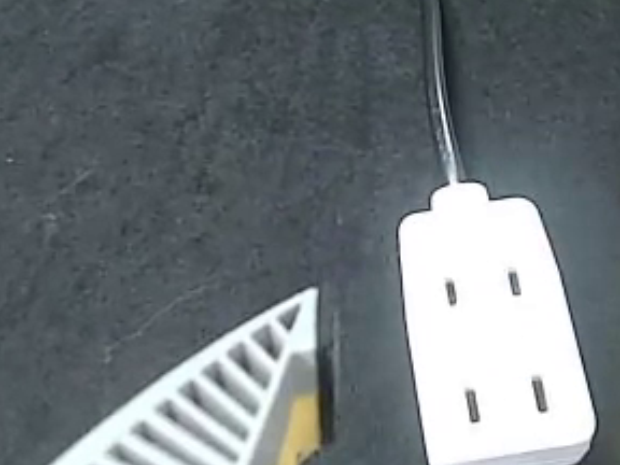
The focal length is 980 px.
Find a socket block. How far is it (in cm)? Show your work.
Pixel: (496, 347)
Endpoints: (407, 342), (569, 316)
Size in the image = √((569 - 407)² + (342 - 316)²) = 164 px
Real size ≈ 2.9 cm
Distance = focal length · real size / size in the image = 980 · 2.9 / 164 = 17.3 cm
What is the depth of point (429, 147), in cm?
21.2
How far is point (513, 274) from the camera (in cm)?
17.9
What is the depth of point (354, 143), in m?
0.213
